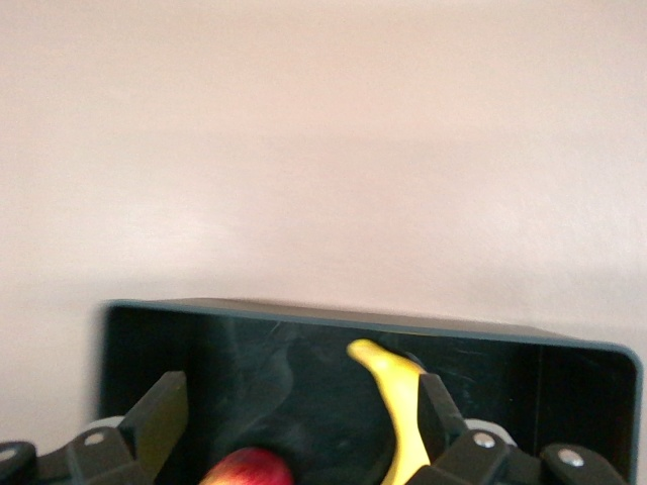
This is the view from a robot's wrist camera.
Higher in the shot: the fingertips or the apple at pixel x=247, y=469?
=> The fingertips are higher in the shot.
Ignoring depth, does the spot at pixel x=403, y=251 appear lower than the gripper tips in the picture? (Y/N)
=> N.
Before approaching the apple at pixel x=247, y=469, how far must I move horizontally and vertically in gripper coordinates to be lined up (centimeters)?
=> You'd move 5.0 centimeters to the left and 11.6 centimeters down.
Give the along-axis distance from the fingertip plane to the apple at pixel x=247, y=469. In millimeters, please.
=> Roughly 118 millimeters ahead of the tips.
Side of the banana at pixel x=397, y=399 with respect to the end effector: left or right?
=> Right, I think.
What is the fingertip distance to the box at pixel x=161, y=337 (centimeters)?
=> That's about 18.3 centimeters.
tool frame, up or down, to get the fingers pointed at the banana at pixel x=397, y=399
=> Move the gripper down.
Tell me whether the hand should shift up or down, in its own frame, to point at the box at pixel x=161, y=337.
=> In the gripper's own frame, the vertical direction toward the box at pixel x=161, y=337 is down.
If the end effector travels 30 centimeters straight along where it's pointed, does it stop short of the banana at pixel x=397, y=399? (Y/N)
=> N
